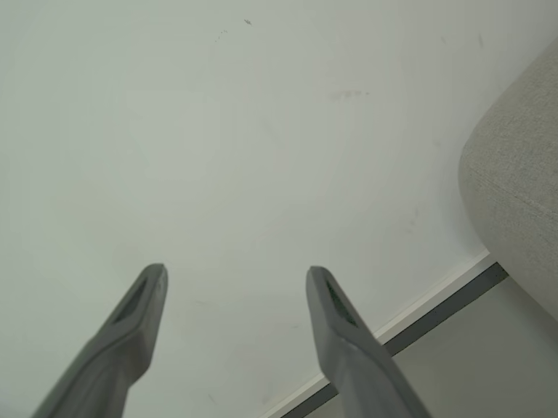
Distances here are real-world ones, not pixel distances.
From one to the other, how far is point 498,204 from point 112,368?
0.370m

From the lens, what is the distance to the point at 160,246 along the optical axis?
1.975 ft

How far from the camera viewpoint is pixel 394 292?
0.661m

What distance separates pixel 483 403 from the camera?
1.740 feet

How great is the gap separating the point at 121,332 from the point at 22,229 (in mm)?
653

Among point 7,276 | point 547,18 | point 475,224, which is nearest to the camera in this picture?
point 475,224

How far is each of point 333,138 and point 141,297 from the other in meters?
0.492

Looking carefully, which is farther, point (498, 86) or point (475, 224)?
point (498, 86)

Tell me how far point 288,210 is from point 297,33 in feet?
0.816

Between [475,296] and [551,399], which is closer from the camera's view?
[551,399]

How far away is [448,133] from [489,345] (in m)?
0.349

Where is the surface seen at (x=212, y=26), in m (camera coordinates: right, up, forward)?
(-0.089, 0.239, 0.488)

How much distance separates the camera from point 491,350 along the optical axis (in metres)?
0.580

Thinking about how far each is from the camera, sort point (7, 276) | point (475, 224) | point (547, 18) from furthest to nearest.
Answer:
1. point (7, 276)
2. point (547, 18)
3. point (475, 224)

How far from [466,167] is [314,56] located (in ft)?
0.797

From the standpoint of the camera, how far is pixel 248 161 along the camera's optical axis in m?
0.556

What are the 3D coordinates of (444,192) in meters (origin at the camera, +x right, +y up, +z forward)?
(0.257, 0.024, 0.592)

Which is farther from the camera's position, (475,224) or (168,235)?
(168,235)

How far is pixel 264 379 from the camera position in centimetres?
73.2

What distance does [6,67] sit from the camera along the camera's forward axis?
48.6cm

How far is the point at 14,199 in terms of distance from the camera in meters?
0.559

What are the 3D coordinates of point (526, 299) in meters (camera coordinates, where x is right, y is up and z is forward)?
(0.401, -0.148, 0.597)

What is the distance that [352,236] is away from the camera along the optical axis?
2.007 feet
